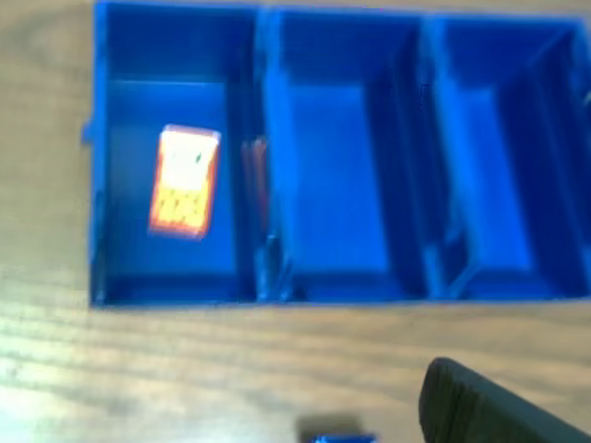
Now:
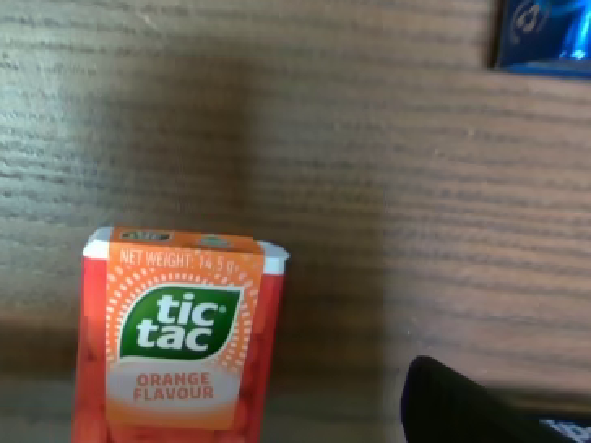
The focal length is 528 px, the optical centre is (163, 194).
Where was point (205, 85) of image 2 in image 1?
out of view
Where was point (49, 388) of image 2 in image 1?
out of view
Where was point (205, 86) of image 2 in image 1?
out of view
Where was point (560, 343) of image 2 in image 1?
out of view
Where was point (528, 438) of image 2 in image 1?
on the gripper
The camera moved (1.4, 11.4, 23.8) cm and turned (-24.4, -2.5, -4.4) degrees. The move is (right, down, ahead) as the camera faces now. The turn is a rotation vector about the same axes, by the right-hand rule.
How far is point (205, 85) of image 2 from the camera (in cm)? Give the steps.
In image 1: out of view, so can't triangulate
Depth by eye ≈ 10.8 cm
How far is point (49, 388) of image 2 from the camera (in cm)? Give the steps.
In image 1: out of view, so can't triangulate
Depth by eye ≈ 11.4 cm
